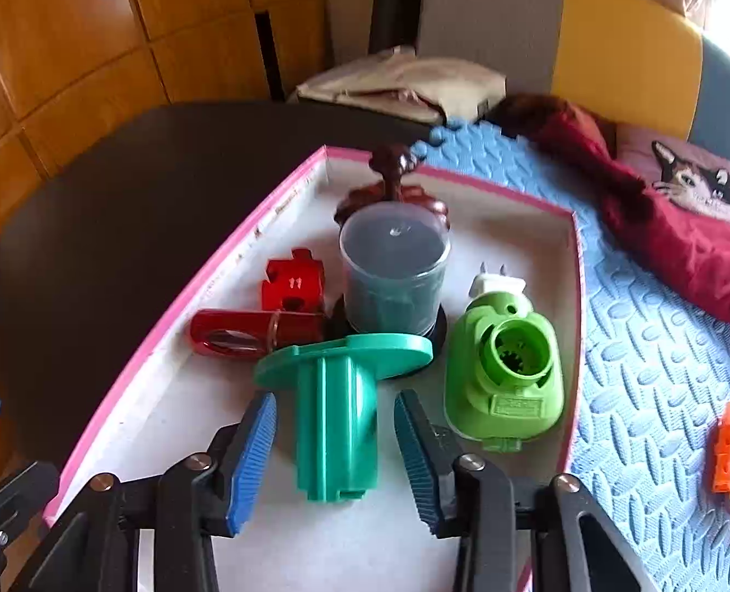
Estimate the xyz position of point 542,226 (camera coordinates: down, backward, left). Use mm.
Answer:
(-46, -196, -117)

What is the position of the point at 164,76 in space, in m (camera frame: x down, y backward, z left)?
(-0.599, -0.636, 0.515)

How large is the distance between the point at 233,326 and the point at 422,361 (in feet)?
0.283

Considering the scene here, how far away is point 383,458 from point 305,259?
11.0 centimetres

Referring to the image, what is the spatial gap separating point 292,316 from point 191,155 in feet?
1.126

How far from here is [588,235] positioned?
0.726ft

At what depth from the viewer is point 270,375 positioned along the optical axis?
0.432 ft

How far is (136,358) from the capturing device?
0.429 feet

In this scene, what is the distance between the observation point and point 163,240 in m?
0.255

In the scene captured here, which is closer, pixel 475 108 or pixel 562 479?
pixel 562 479

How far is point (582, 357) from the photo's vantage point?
127mm

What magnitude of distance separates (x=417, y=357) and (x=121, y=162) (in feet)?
1.765

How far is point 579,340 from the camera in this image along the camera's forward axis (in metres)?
0.133

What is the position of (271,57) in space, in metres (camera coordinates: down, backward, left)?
(-0.789, -0.869, 0.283)

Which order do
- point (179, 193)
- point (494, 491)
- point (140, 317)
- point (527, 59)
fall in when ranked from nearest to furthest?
point (494, 491) < point (140, 317) < point (179, 193) < point (527, 59)

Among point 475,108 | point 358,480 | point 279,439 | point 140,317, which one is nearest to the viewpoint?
point 358,480

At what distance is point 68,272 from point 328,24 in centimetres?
131.9

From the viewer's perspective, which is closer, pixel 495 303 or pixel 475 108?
pixel 495 303

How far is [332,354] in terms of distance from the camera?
11.8cm

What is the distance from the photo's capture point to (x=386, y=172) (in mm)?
157

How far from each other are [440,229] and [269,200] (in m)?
0.118

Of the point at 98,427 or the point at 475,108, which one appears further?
the point at 475,108

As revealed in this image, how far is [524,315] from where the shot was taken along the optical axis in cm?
13.3
